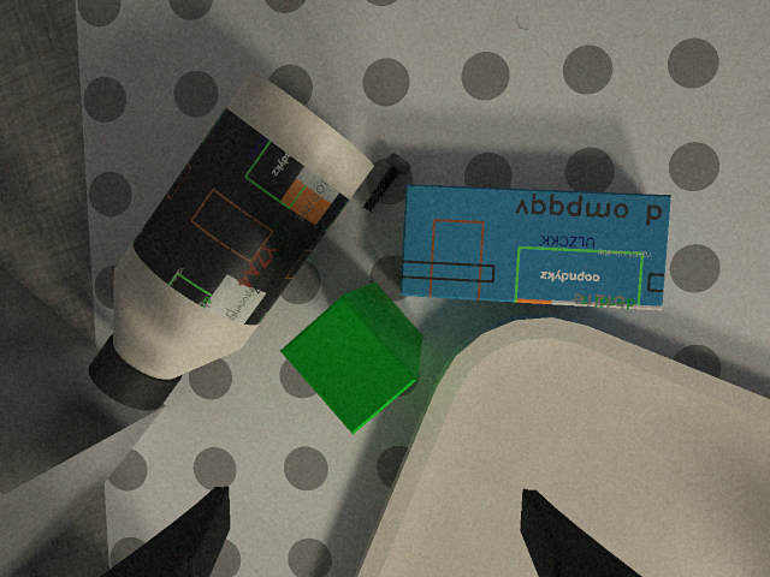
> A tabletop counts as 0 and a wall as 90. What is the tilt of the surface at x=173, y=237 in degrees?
17°
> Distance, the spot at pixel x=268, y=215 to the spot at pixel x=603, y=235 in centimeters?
11.7 cm
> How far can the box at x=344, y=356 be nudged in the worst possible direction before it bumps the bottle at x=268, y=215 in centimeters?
1.9 cm
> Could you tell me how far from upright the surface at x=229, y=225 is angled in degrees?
78°
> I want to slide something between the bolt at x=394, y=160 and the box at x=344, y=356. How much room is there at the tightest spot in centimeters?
2.7 cm
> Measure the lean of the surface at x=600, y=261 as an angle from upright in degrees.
90°
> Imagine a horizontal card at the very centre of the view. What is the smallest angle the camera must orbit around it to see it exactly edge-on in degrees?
84°
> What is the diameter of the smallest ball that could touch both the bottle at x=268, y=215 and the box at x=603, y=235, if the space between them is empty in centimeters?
1.3 cm
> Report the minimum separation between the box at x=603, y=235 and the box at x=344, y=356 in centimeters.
0.5 cm
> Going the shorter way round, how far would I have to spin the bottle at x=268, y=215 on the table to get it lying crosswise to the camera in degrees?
53°
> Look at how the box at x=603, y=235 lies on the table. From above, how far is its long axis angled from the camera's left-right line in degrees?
3°
